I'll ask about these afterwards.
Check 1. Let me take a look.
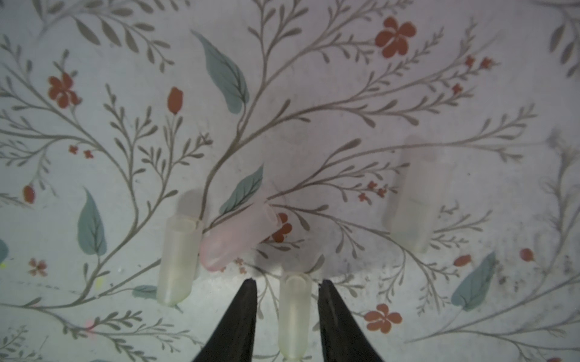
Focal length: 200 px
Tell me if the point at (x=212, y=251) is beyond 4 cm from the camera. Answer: yes
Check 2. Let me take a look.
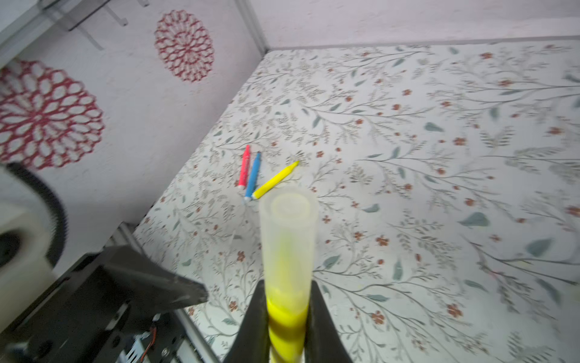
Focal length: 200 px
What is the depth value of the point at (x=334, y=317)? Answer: The depth is 28.8 cm.
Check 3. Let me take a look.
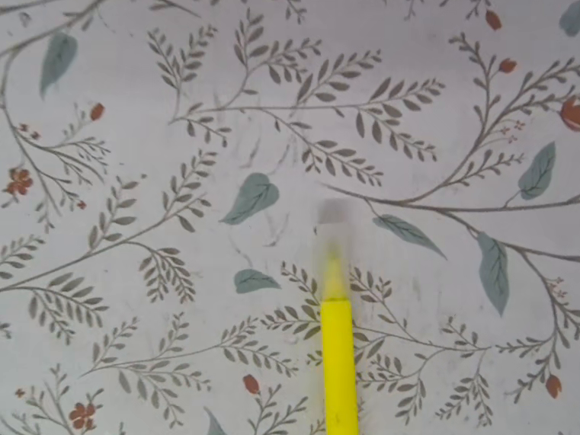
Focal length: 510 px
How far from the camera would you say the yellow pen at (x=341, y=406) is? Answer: Approximately 24.4 cm.
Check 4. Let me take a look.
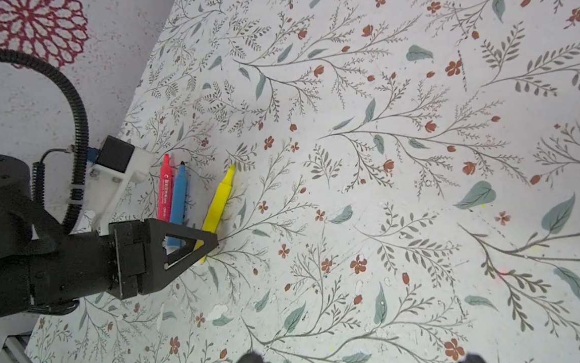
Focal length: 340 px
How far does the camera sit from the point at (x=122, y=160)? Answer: Roughly 38.5 cm.
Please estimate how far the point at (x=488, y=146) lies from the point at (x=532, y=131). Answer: Best guess: 3.5 cm.
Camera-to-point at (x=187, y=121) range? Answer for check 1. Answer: About 8.8 cm.
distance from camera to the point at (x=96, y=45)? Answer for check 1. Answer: Roughly 8.1 cm from the viewpoint.
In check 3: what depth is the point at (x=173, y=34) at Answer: Roughly 26.3 cm.
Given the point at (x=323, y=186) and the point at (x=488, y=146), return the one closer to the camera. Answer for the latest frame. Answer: The point at (x=488, y=146) is closer to the camera.
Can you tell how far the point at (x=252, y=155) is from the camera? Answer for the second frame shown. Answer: Looks like 51.2 cm.
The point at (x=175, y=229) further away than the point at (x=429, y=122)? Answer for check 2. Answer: yes
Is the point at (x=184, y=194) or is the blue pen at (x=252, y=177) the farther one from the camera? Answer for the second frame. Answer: The farther one is the point at (x=184, y=194).
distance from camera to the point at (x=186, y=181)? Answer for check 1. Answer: The camera is 9.3 cm from the point at (x=186, y=181).
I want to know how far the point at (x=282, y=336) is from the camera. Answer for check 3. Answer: Looks like 25.6 cm.
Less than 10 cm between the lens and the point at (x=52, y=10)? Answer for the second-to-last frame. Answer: no
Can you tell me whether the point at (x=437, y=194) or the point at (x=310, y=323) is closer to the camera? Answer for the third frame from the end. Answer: The point at (x=310, y=323) sits closer.
